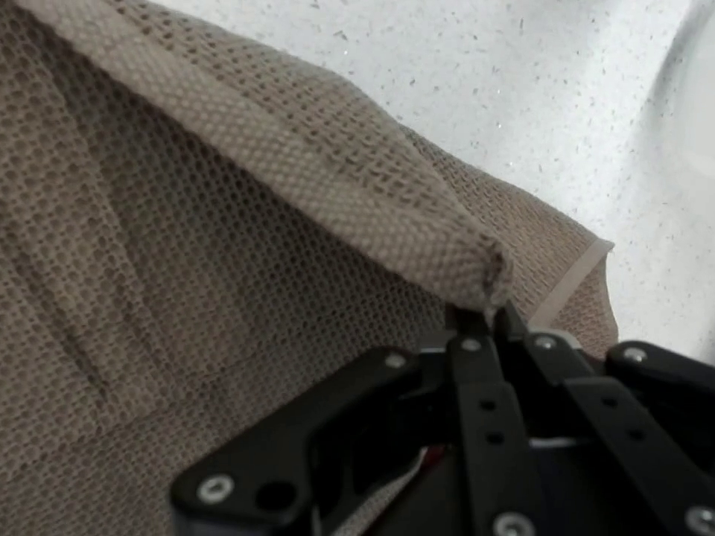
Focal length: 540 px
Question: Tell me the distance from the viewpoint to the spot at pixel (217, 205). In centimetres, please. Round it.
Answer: Around 22 centimetres

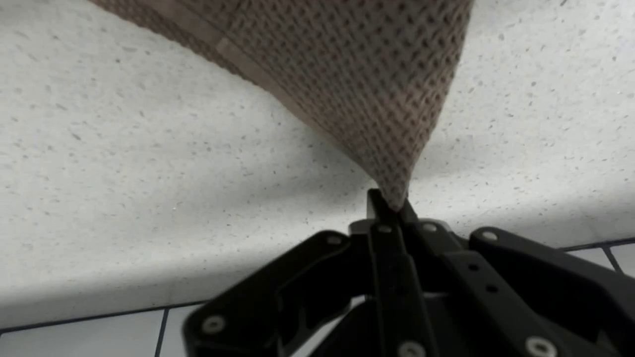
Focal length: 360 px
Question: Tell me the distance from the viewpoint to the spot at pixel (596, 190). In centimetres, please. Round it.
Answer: Around 24 centimetres

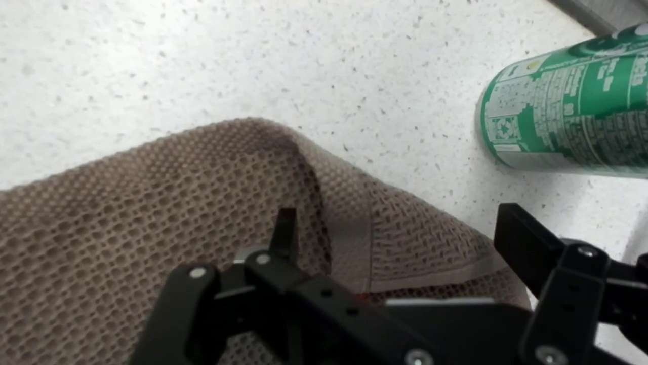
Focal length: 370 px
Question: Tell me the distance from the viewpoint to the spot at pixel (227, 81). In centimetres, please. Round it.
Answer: Around 16 centimetres

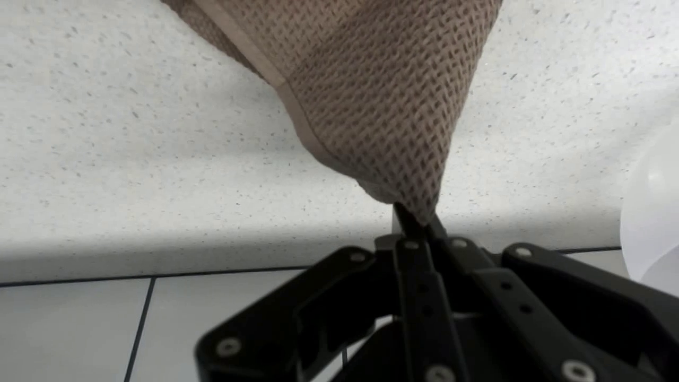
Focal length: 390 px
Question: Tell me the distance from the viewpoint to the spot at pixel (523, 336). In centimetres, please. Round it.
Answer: Around 8 centimetres

